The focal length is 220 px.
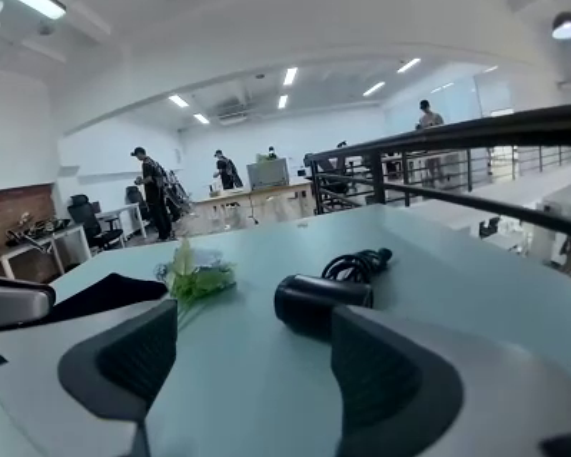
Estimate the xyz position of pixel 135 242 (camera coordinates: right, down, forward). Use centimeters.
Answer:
(-274.9, 32.9, 343.3)

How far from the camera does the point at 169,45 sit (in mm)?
1858

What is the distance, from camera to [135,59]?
6.043 feet

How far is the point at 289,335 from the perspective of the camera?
28.4 centimetres

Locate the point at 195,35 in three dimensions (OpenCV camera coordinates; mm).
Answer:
(-1019, -2340, 1868)

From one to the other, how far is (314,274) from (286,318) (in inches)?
6.27

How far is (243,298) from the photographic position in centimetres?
38.1

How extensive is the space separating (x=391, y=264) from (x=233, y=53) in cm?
272.7

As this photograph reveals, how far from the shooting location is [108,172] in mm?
3178

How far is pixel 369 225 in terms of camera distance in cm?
63.7

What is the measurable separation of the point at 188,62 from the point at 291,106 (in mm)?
3424

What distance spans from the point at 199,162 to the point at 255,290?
5.623 m

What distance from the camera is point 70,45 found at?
1437mm

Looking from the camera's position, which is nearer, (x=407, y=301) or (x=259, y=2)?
(x=407, y=301)

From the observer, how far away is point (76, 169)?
239.8cm

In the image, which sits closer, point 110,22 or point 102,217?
point 110,22

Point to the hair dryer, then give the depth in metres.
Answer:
(324,302), 0.260 metres
